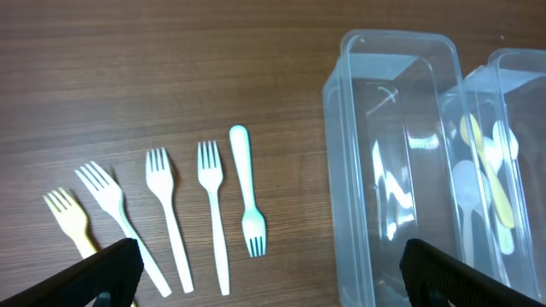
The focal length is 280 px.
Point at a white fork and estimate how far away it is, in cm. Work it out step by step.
Pixel: (209, 166)
Edges: (208, 143), (216, 273)
Apparent size = sqrt((216 - 208)**2 + (273 - 143)**2) = 130 px
True size ~ 15.2 cm
Depth = focal length * true size / apparent size = 280 * 15.2 / 130 = 32.7 cm
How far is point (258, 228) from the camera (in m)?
0.321
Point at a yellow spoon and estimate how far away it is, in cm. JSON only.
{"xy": [503, 205], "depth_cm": 37.3}
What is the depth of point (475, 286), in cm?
6.2
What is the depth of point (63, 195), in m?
0.308
